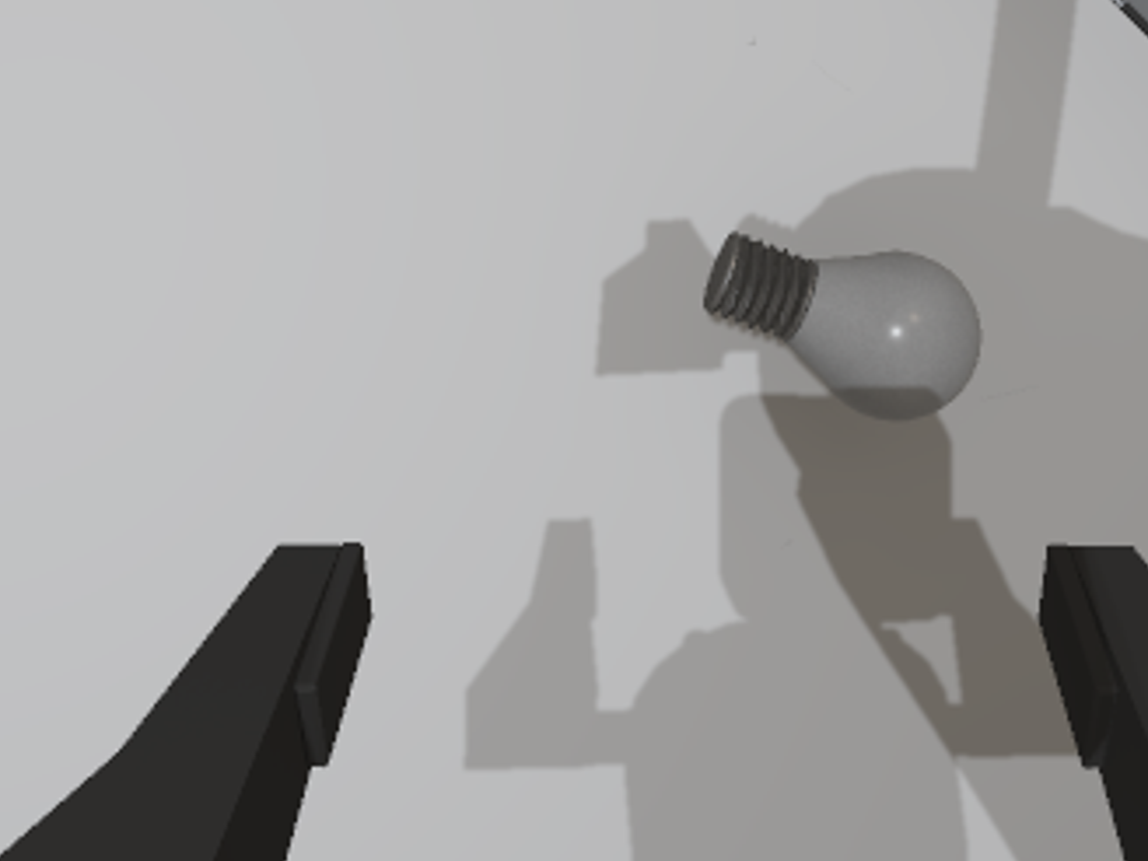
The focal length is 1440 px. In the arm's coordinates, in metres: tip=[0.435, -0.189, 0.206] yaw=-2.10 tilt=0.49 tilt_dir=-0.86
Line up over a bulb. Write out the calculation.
Bulb: pixel (859, 323)
Spot straight below the gripper: (573, 395)
Offset right in the image ≈ 0.050 m
Offset up in the image ≈ 0.015 m
Image right, in the arm's axes = (cos(yaw), sin(yaw)) = (cos(-2.10), sin(-2.10)) = (-0.505, -0.863)
Image up, in the arm's axes = (-sin(yaw), cos(yaw)) = (0.863, -0.505)
Move = offset right × image right + offset up × image up = 0.050 × (-0.505, -0.863) + 0.015 × (0.863, -0.505) = (-0.012, -0.051) m
Goal = tip + move = (0.435, -0.189) + (-0.012, -0.051) = (0.423, -0.240) m
Distance to move = √((-0.012)² + (-0.051)²) = 0.052 m
Lined up to begin with (within 0.02 m)? 0.052 ≥ 0.02, so no
